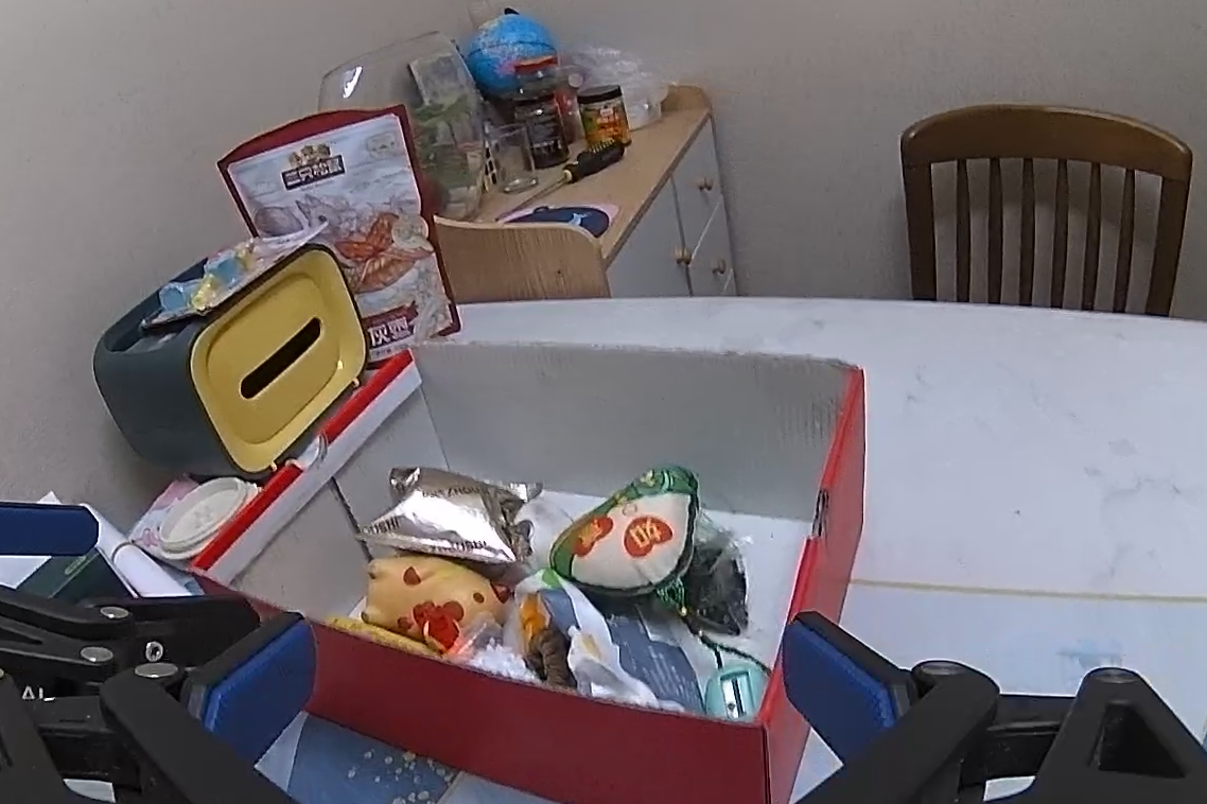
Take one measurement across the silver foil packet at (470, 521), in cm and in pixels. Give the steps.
True span ≈ 7.8 cm
Endpoints: (390, 507), (530, 532)
Span in the image = √((530 - 390)² + (532 - 507)²) = 142 px
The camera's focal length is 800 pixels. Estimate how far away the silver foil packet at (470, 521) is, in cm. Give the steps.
Depth = focal length × true span / span in the image = 800 × 7.8 / 142 = 43.9 cm
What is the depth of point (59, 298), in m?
0.560
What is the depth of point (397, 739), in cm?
35.4
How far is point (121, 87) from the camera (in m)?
0.588
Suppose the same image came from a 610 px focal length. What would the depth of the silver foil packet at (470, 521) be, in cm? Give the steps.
Depth = focal length × true span / span in the image = 610 × 7.8 / 142 = 33.5 cm
